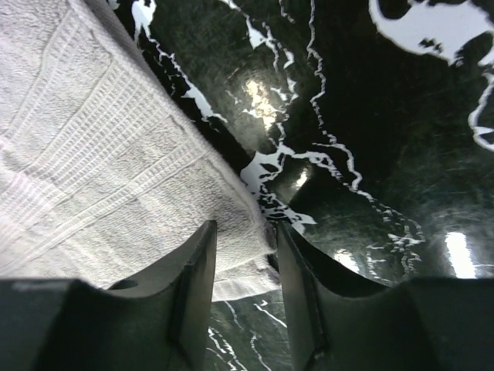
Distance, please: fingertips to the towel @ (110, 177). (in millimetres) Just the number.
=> 79
